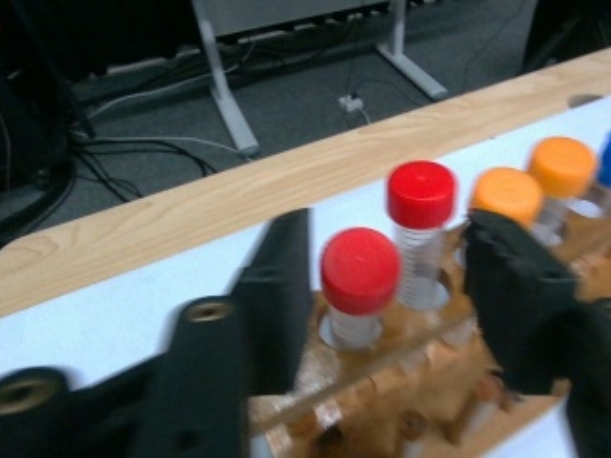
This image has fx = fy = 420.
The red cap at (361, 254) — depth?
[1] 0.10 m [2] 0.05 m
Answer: 1
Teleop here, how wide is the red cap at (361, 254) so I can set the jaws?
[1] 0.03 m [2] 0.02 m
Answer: 2
